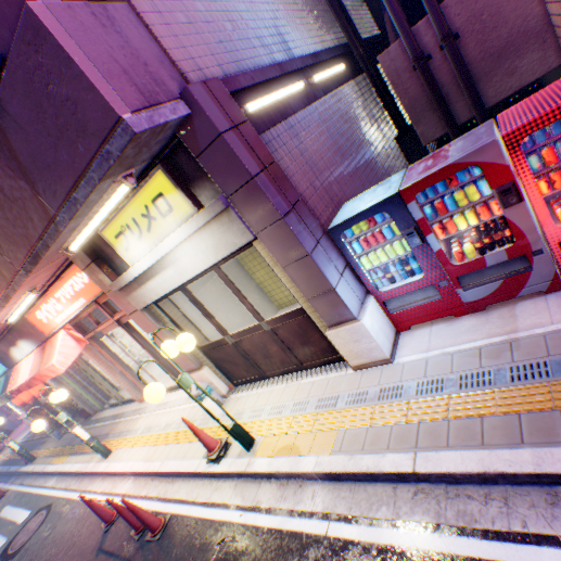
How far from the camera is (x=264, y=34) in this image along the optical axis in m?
5.97

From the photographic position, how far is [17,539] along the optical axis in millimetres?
9233

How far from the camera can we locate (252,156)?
14.3 feet

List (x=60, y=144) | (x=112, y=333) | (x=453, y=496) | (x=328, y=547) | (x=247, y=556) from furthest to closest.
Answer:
1. (x=112, y=333)
2. (x=247, y=556)
3. (x=60, y=144)
4. (x=328, y=547)
5. (x=453, y=496)

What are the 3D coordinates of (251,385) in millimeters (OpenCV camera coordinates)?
(-597, 2210, 7210)

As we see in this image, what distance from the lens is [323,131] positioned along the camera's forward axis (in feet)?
21.0

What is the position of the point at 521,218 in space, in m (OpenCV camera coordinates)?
(2.71, -0.69, 3.79)

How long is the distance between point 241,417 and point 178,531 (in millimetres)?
1961

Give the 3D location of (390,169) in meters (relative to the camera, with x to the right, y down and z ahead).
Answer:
(2.69, -2.68, 8.44)

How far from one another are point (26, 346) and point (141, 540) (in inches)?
314

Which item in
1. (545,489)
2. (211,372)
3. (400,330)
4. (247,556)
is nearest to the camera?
(545,489)

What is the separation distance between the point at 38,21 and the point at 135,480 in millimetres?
8077

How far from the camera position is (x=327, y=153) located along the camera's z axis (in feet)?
20.3

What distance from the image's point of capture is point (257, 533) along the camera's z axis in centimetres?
436

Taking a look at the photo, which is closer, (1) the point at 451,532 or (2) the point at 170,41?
(1) the point at 451,532

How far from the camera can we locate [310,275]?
15.6ft

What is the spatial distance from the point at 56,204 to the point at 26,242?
1.31 meters

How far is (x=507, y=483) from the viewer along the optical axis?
2953 millimetres

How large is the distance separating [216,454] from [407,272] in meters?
4.30

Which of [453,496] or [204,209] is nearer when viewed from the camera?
[453,496]

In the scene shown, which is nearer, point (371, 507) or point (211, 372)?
point (371, 507)

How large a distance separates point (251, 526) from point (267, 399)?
2179 millimetres

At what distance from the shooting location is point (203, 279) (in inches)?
331
